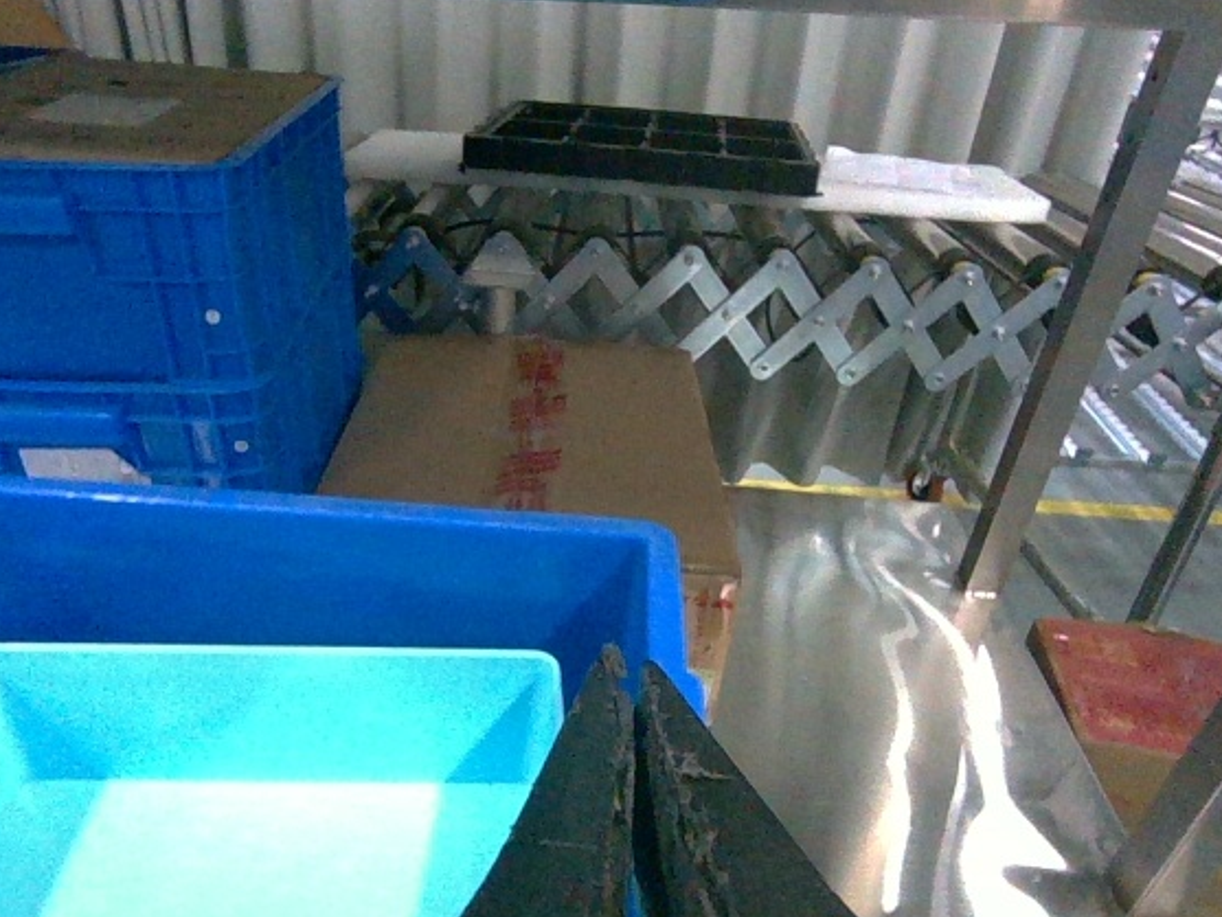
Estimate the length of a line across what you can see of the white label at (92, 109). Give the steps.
True size ≈ 9.6 cm
Endpoints: (43, 106), (161, 114)
Size in pixels = √((161 - 43)² + (114 - 106)²) = 118 px
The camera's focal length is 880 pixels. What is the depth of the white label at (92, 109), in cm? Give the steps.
Depth = focal length · true size / size in pixels = 880 · 9.6 / 118 = 71.6 cm
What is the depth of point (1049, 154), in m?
1.496
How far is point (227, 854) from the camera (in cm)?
48.3
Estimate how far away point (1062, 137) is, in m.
1.475
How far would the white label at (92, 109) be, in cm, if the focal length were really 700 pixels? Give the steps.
Depth = focal length · true size / size in pixels = 700 · 9.6 / 118 = 56.9 cm
